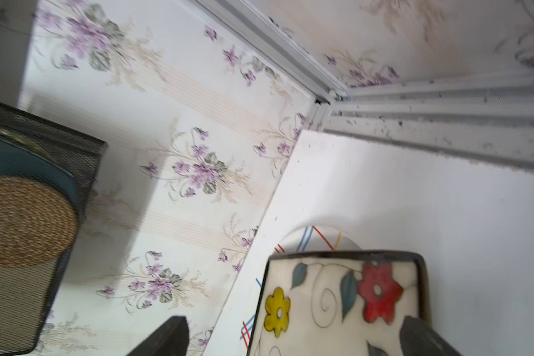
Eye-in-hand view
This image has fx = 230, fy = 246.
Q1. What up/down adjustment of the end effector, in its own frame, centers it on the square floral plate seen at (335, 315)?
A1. down by 3.1 in

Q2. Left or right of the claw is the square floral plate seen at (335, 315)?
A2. right

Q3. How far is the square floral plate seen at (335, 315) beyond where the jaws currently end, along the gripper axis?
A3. 2.7 in

